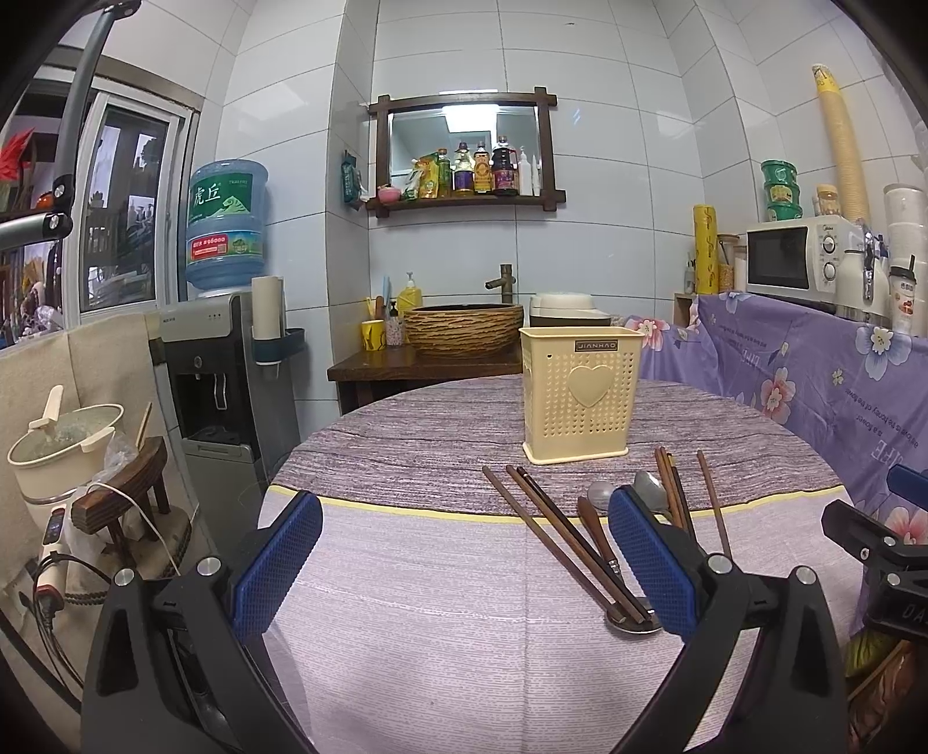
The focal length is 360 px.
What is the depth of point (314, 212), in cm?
93.8
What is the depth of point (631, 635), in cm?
17.4
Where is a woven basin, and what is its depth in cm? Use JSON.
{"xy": [471, 328], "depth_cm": 98.8}
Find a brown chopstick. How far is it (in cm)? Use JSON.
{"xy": [707, 475], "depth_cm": 34.2}
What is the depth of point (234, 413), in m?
0.843
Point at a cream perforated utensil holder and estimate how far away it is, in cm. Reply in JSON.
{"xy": [578, 373], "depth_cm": 38.4}
